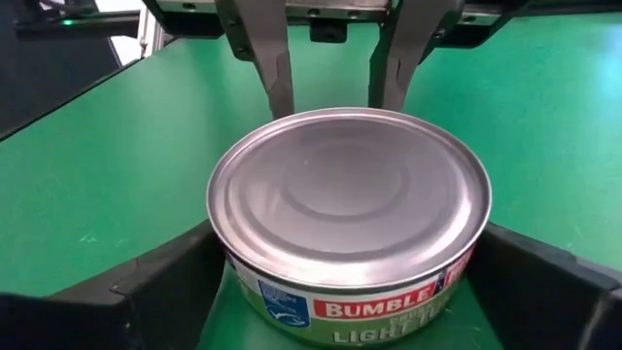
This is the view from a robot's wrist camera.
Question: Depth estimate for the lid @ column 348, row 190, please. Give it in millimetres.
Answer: around 91 millimetres

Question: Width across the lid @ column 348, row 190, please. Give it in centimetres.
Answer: around 8.0 centimetres

